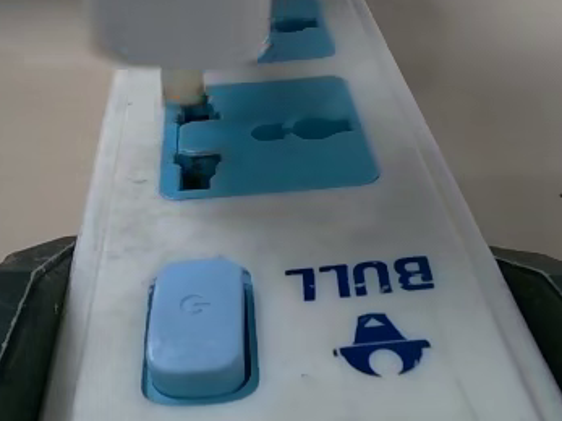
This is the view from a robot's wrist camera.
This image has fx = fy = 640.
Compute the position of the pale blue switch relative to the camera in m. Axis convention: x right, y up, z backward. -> (-0.003, -0.013, -0.070)
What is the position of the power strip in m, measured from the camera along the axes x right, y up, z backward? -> (0.018, -0.019, -0.065)
